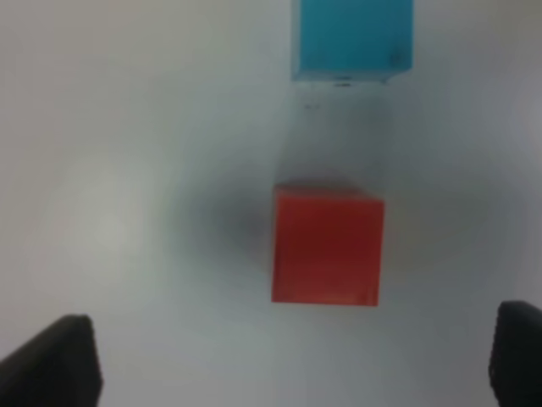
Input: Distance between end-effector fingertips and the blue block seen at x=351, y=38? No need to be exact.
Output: About 10 cm.
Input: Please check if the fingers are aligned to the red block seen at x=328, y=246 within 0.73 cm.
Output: No.
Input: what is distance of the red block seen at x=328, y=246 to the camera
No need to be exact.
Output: About 18 cm.
